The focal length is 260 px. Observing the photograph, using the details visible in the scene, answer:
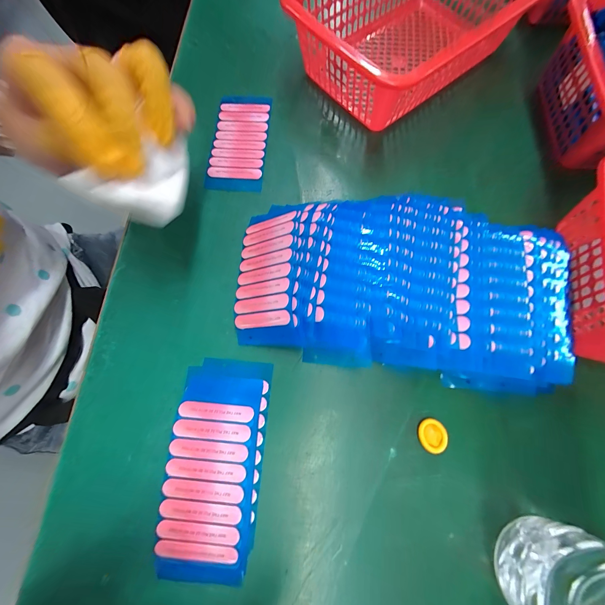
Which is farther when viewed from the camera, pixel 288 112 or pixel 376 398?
pixel 288 112

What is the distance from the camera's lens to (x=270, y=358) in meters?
0.200

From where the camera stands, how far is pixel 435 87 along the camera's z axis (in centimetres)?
25.5

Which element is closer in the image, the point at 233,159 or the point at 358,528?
the point at 358,528

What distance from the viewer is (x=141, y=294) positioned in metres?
0.215

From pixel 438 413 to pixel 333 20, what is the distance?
385 millimetres

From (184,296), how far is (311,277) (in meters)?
0.109

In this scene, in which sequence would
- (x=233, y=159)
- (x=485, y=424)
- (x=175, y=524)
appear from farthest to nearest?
1. (x=233, y=159)
2. (x=485, y=424)
3. (x=175, y=524)

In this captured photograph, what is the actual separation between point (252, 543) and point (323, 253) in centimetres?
19.9

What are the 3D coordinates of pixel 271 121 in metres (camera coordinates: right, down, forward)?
(-0.032, -0.187, 0.264)

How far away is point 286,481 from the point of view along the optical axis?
17.9 cm

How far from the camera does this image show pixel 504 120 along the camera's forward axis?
11.40 inches

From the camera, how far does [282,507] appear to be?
0.174 meters

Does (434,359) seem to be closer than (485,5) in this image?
Yes

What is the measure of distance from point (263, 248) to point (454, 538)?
0.788ft

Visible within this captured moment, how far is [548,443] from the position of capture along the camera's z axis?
18.2 cm

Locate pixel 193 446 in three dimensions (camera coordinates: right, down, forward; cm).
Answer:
(-7.1, 9.4, 16.7)

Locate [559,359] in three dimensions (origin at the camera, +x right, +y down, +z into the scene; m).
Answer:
(0.170, 0.038, 0.170)

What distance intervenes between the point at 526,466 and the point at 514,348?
0.086 m

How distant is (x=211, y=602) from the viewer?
0.160 meters

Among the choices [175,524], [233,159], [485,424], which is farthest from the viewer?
[233,159]

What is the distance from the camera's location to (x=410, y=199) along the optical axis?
0.654ft

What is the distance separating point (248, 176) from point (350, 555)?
30.7 cm
